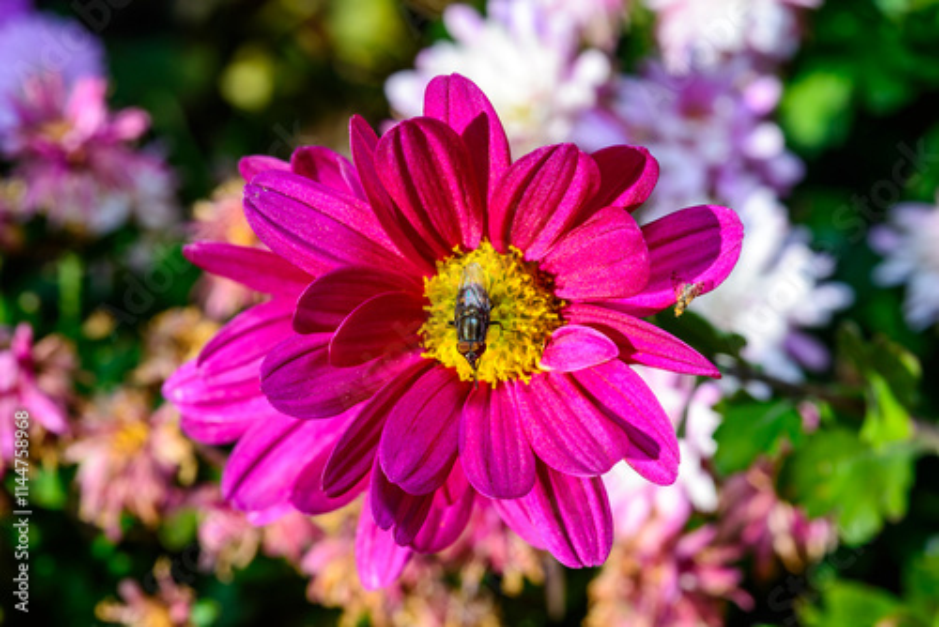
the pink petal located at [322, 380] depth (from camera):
11.1 centimetres
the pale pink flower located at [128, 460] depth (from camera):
16.9 centimetres
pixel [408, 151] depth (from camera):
10.8 centimetres
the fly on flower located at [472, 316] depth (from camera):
11.3 centimetres
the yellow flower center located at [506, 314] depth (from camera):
11.7 centimetres
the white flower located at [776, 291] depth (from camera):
17.2 centimetres
